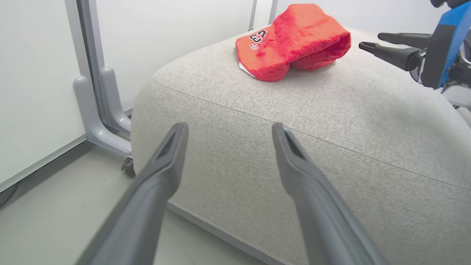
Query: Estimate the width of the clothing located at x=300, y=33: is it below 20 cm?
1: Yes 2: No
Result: 1
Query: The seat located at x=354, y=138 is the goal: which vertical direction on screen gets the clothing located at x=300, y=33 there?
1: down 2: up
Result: 1
